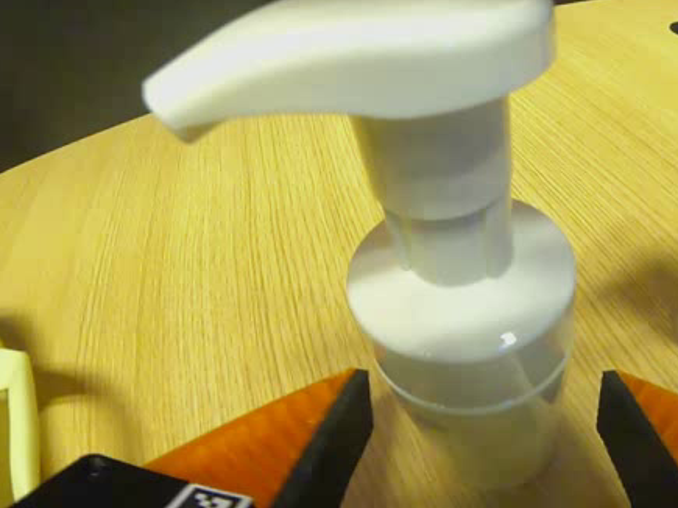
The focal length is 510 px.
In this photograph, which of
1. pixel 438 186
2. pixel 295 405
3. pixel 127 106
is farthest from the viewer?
pixel 127 106

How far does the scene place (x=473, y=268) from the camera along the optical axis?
92 mm

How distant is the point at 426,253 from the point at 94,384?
0.252 metres

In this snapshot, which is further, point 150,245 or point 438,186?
point 150,245

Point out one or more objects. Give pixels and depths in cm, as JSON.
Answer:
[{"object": "wooden table", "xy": [190, 236], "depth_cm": 31.9}, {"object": "white pump bottle", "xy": [465, 312], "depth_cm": 9.4}]

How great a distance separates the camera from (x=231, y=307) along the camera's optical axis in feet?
0.885

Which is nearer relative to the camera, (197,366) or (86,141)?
(197,366)

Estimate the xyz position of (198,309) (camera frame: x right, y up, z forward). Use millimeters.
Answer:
(-80, -37, 275)

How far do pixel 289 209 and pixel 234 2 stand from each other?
256 millimetres

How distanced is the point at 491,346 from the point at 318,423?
6.0 cm

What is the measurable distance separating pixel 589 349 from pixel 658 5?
0.508 meters

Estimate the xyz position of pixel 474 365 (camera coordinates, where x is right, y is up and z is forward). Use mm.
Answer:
(25, -25, 94)

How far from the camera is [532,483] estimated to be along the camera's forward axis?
0.168m

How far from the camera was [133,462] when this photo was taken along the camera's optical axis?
22.1cm

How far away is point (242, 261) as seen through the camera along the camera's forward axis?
29.1 centimetres

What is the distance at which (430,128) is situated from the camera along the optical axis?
65 mm

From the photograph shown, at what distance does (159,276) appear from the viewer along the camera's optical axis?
30.1cm

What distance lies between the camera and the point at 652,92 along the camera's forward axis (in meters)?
0.309
